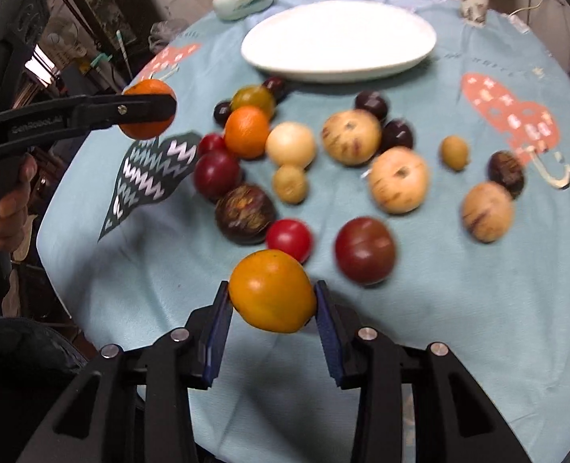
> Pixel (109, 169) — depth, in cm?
~27.0 cm
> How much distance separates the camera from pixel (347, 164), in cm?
~18.5 cm
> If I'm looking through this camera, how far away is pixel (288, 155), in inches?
~7.0 in
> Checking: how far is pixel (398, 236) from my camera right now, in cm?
~15.7 cm
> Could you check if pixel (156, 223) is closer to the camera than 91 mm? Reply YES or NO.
NO
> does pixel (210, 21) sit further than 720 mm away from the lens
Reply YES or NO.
NO
